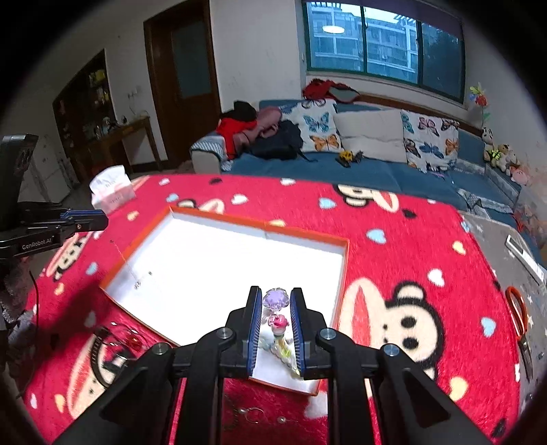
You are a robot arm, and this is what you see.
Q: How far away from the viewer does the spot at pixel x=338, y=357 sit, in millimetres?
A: Maybe 60 mm.
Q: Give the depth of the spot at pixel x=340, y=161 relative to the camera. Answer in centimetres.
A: Close to 130.9 cm.
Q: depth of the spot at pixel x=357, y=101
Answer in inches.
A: It's about 59.3 in away.
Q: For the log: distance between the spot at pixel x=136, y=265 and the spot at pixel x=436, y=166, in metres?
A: Around 1.920 m.
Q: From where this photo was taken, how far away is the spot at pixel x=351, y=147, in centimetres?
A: Roughly 140.8 cm from the viewpoint.
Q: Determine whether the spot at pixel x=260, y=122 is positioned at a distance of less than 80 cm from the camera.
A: no
